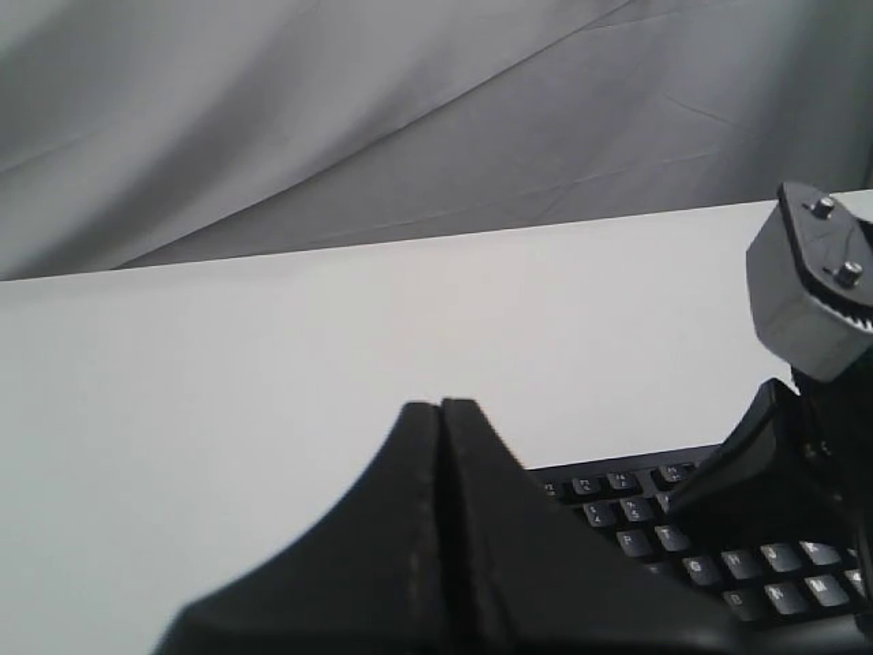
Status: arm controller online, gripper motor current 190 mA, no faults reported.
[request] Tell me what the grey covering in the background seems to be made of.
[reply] Fabric or soft sheeting
[request] Find: distance between gripper tips and the keyboard near (641, 512). No need to be exact.
[reply] 9 in
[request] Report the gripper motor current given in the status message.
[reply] The gripper motor current is 190 mA.
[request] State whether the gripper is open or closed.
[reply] Open
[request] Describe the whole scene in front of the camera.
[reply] A black keyboard rests on a plain white surface, partly hidden by dark gripper parts at the bottom and right of the view. Most of the white surface is empty. Behind it hangs a grey, softly creased covering.
